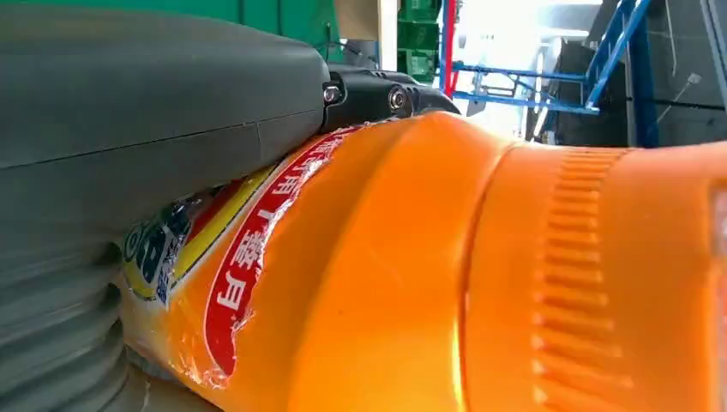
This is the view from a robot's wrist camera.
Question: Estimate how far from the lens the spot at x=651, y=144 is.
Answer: 383.7 centimetres

